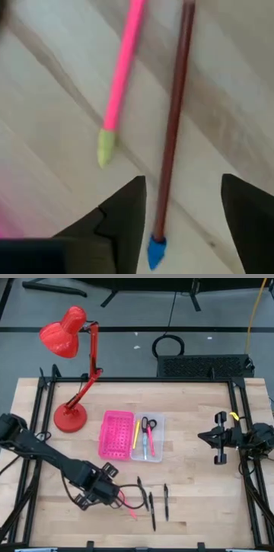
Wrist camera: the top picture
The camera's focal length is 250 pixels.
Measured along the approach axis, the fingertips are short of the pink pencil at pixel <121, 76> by 59 mm.
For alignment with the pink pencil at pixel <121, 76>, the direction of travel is left.
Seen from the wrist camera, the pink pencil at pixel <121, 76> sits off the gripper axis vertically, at 40 mm up.
